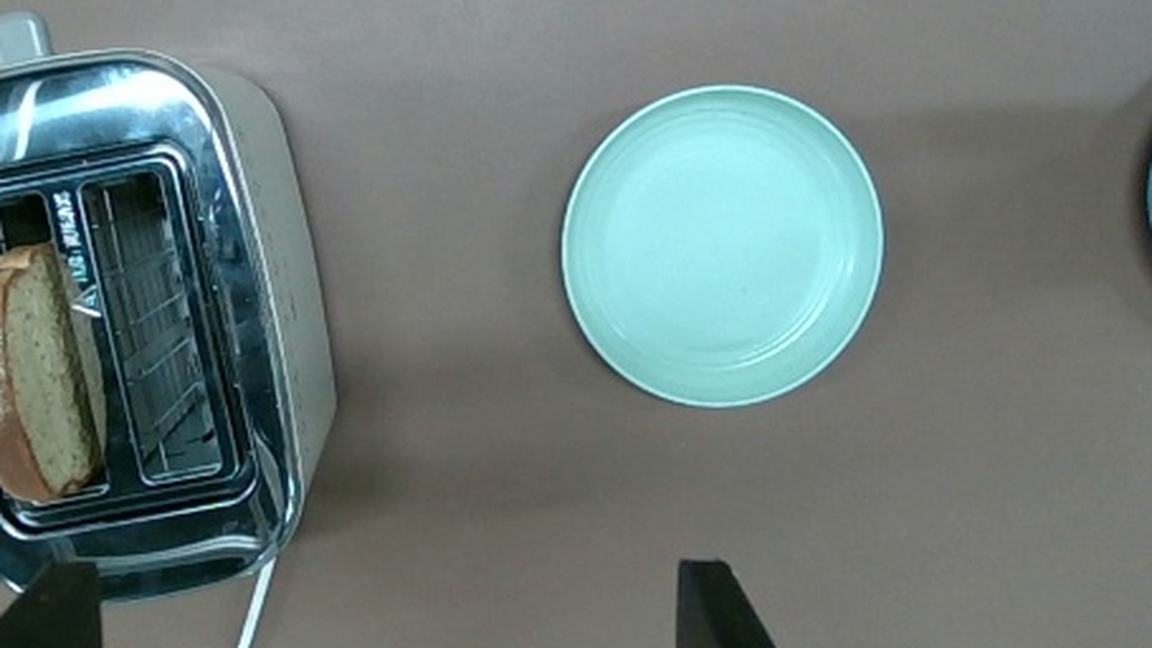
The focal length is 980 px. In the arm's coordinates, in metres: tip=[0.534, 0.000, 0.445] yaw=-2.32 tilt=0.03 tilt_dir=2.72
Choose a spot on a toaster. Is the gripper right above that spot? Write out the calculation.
Toaster: at (145, 163)
Where the gripper would land: (431, 227)
Gap right in the picture ≈ -0.121 m
Gap up in the picture ≈ 0.055 m
Picture right, in the arm's axes = (cos(yaw), sin(yaw)) = (cos(-2.32), sin(-2.32)) = (-0.681, -0.732)
Picture up, in the arm's axes = (-sin(yaw), cos(yaw)) = (0.732, -0.681)
Move = gap right × picture right + gap up × picture up = -0.121 × (-0.681, -0.732) + 0.055 × (0.732, -0.681) = (0.123, 0.051) m
Target = tip + move = (0.534, 0.000) + (0.123, 0.051) = (0.657, 0.051) m
Length of the move = √(0.123² + 0.051²) = 0.133 m
Lined up (within 0.02 m)? 0.133 ≥ 0.02, so no
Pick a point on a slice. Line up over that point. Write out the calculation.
Slice: at (31, 388)
Where the gripper would land: (431, 227)
Gap right in the picture ≈ -0.162 m
Gap up in the picture ≈ -0.034 m
Picture right, in the arm's axes = (cos(yaw), sin(yaw)) = (cos(-2.32), sin(-2.32)) = (-0.681, -0.732)
Picture up, in the arm's axes = (-sin(yaw), cos(yaw)) = (0.732, -0.681)
Move = gap right × picture right + gap up × picture up = -0.162 × (-0.681, -0.732) + (-0.034) × (0.732, -0.681) = (0.085, 0.142) m
Target = tip + move = (0.534, 0.000) + (0.085, 0.142) = (0.619, 0.142) m
Length of the move = √(0.085² + 0.142²) = 0.165 m
Lined up before moving (within 0.02 m)? 0.165 ≥ 0.02, so no
